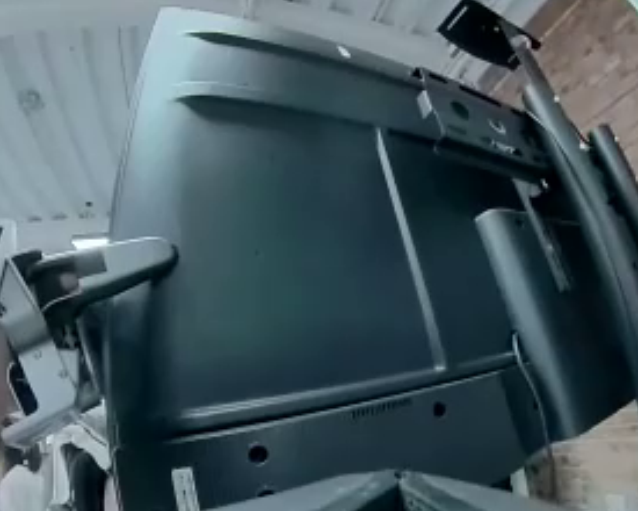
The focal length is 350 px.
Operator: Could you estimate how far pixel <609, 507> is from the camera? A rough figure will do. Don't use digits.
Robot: eighty-five centimetres
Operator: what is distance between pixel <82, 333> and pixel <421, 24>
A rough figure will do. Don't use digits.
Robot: two hundred fourteen centimetres
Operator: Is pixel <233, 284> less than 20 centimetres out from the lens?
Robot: no
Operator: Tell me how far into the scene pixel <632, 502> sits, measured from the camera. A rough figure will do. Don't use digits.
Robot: seventy-six centimetres
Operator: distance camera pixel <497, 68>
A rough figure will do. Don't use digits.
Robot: one hundred fifty-four centimetres
